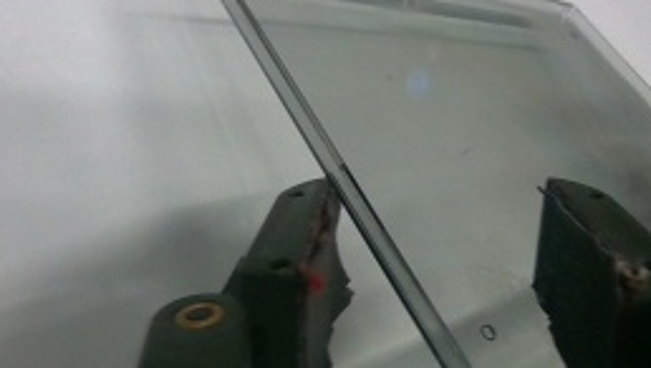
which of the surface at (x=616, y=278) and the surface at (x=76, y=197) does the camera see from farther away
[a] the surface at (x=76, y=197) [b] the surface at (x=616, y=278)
[a] the surface at (x=76, y=197)
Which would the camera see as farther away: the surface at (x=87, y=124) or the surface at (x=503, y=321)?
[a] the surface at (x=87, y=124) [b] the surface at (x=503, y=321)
[b] the surface at (x=503, y=321)
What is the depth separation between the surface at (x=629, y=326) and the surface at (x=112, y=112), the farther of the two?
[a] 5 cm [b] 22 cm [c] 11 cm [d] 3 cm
[a] 5 cm
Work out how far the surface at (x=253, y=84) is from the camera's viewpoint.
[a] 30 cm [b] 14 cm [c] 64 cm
[b] 14 cm
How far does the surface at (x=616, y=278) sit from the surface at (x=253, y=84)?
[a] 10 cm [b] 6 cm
[a] 10 cm
